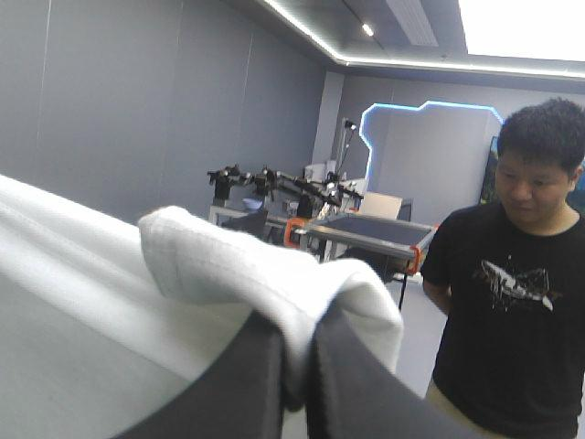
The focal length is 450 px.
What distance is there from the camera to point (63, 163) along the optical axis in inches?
112.69

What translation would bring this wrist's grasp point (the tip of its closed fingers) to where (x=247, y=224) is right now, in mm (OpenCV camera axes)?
(-277, 131, 2676)

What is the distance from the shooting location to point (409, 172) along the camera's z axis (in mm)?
5936

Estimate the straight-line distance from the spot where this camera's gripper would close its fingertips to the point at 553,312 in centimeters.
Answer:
97.2

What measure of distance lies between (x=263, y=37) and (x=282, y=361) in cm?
497.3

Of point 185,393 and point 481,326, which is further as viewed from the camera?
point 481,326

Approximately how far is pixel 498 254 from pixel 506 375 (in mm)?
265

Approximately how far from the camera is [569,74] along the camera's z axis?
4.983 meters

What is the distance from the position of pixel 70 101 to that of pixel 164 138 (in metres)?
0.906

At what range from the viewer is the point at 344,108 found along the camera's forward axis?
624.4 cm

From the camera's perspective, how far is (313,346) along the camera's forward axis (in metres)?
0.090

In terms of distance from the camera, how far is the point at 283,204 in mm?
3663

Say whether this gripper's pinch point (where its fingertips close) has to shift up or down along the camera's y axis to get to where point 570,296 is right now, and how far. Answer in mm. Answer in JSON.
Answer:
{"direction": "down", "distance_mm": 162}

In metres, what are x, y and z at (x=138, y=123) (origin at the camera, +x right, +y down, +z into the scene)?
(-1.136, -0.559, 3.363)

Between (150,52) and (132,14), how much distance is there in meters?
0.289

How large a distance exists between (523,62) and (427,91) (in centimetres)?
114.6

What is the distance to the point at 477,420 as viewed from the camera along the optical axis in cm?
105.3

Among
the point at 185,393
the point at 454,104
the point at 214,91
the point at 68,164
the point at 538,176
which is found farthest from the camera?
the point at 454,104

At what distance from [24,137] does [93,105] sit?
51.7 centimetres

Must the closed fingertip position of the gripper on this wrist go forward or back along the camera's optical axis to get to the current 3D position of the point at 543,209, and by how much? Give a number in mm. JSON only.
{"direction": "forward", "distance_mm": 731}

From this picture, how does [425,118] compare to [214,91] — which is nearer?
[214,91]

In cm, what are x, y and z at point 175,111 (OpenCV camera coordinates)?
(-95.4, -71.4, 370.5)

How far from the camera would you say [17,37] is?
246.5 cm

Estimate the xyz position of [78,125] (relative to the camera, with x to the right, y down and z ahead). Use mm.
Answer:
(-1364, -464, 2908)

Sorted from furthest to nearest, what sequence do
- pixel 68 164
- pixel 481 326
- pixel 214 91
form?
pixel 214 91 > pixel 68 164 > pixel 481 326

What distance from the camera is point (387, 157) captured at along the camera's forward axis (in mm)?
6030

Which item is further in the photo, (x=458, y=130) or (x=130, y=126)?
(x=458, y=130)
